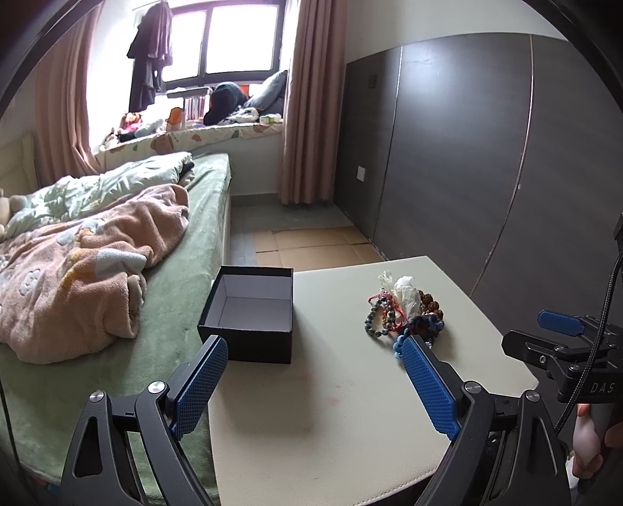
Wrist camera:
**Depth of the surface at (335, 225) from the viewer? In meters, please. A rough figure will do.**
Roughly 1.57 meters.

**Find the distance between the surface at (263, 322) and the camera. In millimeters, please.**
Roughly 310 millimeters.

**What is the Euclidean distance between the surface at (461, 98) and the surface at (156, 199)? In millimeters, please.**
Roughly 1040 millimeters.

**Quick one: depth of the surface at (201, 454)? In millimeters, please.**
Roughly 164 millimeters.

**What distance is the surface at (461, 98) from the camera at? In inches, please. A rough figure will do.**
Roughly 22 inches.

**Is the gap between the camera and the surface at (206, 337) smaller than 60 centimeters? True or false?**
True.

